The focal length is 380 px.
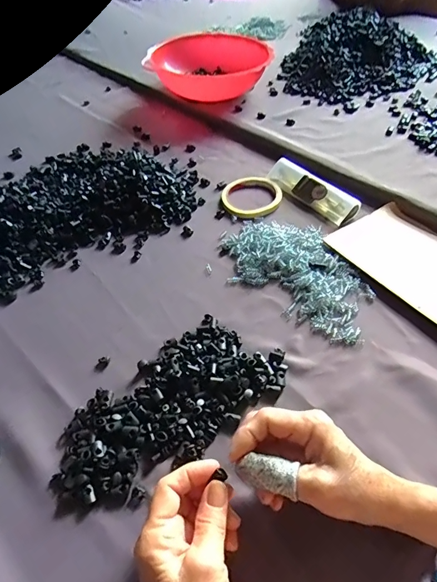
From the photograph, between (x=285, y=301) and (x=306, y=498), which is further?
(x=285, y=301)

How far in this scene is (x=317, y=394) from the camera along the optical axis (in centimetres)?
37.8

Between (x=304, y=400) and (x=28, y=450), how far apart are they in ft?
0.850

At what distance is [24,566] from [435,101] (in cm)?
99.0

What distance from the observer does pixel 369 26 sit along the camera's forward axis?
917 millimetres

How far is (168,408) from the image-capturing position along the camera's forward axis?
14.26 inches

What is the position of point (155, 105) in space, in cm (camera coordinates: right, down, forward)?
(-13.4, -39.3, 81.6)

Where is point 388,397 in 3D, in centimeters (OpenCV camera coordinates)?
(16.6, 10.4, 37.5)

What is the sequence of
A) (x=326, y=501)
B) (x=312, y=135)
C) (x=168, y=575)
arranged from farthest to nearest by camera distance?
(x=312, y=135) → (x=326, y=501) → (x=168, y=575)

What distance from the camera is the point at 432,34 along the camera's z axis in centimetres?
116.2

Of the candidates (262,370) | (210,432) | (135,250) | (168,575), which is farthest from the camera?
(135,250)

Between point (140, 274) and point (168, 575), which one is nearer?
point (168, 575)

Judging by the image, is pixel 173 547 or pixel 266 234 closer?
pixel 173 547

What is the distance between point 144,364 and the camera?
15.49 inches

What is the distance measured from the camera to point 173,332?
428 millimetres

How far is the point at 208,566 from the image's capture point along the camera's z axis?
0.234 metres

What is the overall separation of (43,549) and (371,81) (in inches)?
38.08

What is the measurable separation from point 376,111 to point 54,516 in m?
0.846

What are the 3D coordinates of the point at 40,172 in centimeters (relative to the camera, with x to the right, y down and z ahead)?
(-28.7, -19.1, 62.3)

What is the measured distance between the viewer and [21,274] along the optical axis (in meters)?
0.488

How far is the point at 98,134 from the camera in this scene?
0.746m

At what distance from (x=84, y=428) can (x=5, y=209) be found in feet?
1.080

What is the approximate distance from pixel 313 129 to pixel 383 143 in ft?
0.422
